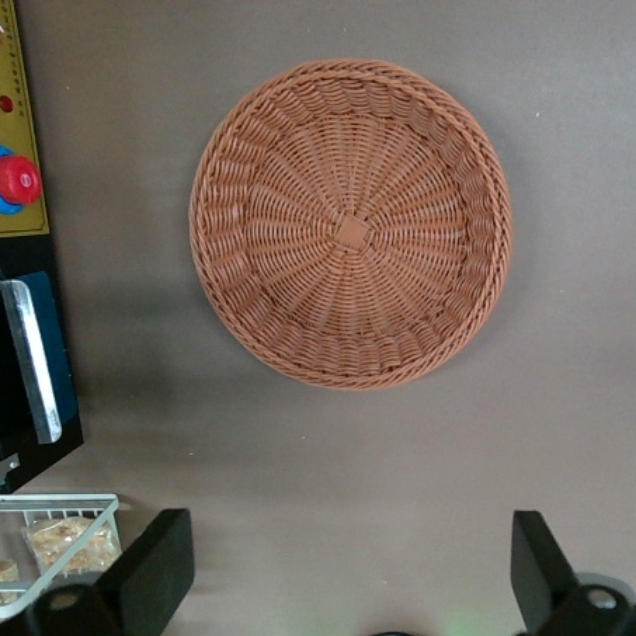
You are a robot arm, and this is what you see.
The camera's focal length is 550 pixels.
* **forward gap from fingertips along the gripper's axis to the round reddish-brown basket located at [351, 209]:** 379 millimeters.
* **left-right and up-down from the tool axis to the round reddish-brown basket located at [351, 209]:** 29 millimeters to the left and 119 millimeters up.
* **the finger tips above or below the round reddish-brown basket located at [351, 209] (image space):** Below.
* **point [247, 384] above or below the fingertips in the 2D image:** Above.
